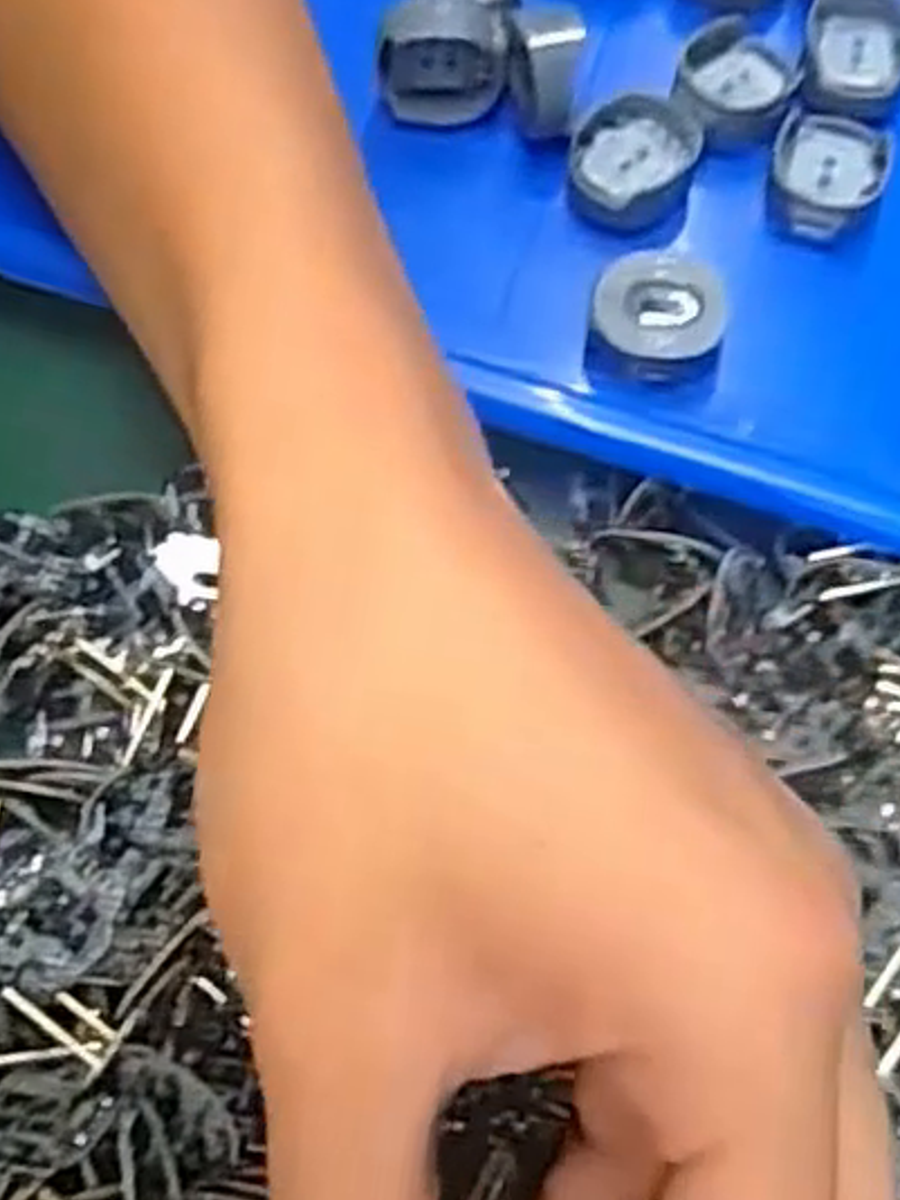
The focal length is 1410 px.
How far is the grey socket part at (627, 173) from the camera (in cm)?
31.7
